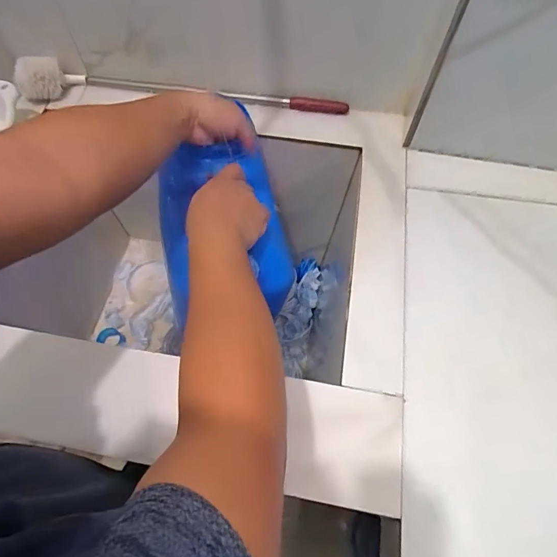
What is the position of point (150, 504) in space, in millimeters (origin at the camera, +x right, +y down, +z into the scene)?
(-69, 121, 215)

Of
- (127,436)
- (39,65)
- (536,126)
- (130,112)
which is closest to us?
(130,112)

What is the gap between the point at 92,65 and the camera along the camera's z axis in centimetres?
74.0

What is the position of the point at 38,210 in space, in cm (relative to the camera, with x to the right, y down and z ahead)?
(-19.5, -5.6, 31.6)

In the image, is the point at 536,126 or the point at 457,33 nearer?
the point at 457,33

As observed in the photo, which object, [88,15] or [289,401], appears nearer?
[289,401]

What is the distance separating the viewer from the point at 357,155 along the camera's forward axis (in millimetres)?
706

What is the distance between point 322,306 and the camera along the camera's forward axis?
962 millimetres

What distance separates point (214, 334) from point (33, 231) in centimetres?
17.3

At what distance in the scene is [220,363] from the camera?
1.020 feet

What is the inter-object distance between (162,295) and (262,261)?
1.883 feet

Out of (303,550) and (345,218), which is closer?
(345,218)

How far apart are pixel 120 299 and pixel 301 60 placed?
2.221 ft

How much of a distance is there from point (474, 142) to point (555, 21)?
0.186 m

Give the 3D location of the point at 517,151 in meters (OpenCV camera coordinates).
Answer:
(0.370, -0.198, 0.648)

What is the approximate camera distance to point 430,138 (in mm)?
654

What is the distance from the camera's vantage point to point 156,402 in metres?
0.499

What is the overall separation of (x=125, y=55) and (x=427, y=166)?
570 mm

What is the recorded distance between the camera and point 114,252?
3.282ft

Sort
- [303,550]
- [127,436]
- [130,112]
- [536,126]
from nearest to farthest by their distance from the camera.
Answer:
[130,112]
[127,436]
[536,126]
[303,550]

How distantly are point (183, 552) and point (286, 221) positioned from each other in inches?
30.34

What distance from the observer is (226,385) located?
293 mm

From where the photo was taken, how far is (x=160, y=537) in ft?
0.644
